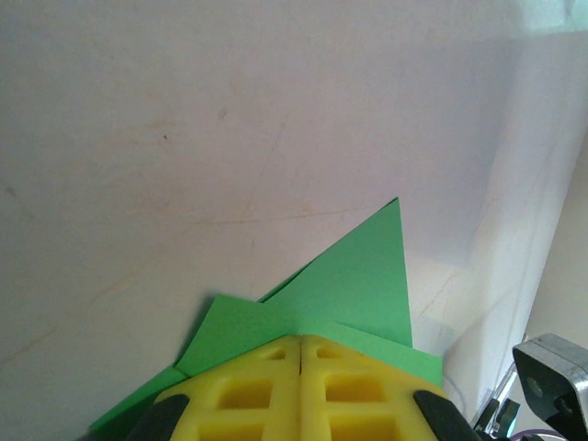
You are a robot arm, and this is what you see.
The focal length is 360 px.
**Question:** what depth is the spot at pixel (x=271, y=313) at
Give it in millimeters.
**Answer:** Around 82 millimeters

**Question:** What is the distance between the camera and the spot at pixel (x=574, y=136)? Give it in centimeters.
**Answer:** Around 40.8 centimeters

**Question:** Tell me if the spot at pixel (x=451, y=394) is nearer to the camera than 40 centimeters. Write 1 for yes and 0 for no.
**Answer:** 1

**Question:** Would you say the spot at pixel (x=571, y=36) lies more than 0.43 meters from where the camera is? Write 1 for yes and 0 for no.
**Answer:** 0

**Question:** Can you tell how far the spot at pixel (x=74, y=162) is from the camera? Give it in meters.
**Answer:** Around 0.046 meters

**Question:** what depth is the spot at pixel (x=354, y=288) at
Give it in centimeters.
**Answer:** Around 10.8 centimeters

